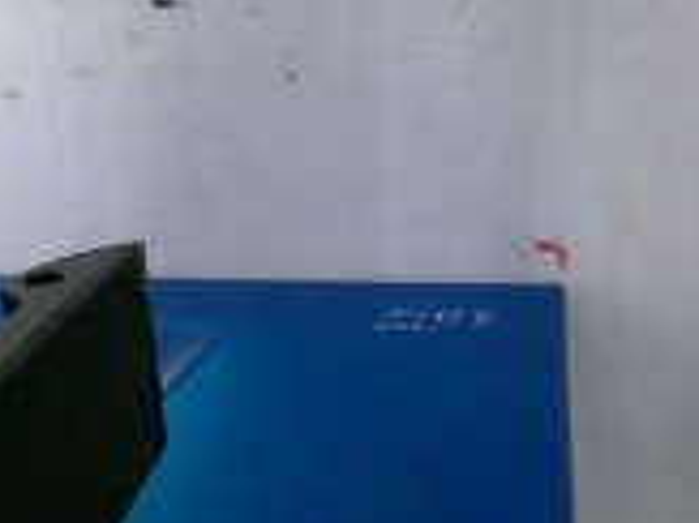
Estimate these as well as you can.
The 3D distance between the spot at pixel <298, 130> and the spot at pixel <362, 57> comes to 1 inch.
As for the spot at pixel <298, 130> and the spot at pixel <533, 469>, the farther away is the spot at pixel <298, 130>.
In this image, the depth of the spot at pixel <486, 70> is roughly 10 inches.
